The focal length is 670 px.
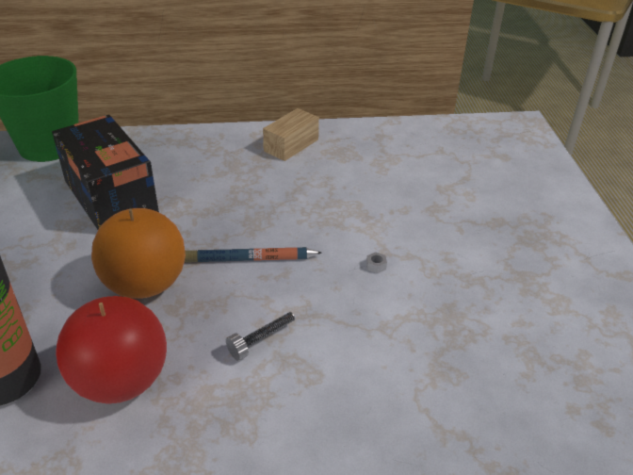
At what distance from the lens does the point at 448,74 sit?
110.8 centimetres

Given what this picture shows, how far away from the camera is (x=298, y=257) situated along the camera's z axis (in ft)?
1.90

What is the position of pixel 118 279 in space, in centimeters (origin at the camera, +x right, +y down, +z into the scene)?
(-15.1, 3.2, 50.3)

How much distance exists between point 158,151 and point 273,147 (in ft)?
0.41

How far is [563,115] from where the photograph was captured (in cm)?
227.3

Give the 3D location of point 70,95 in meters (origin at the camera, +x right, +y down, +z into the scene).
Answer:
(-0.247, -0.142, 0.663)

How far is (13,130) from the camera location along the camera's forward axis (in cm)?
66.3

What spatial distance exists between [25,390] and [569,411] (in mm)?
377

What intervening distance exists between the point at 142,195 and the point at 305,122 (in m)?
0.20

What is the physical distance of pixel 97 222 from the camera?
1.950ft

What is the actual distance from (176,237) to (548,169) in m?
0.39

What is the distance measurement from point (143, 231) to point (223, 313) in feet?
0.30

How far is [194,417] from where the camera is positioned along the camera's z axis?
17.97 inches

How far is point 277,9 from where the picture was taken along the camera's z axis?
3.309ft

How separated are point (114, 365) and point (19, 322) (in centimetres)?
7.4

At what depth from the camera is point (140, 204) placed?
610 mm

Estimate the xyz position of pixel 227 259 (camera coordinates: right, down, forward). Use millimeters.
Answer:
(-77, 19, 574)

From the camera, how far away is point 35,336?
50.8 cm
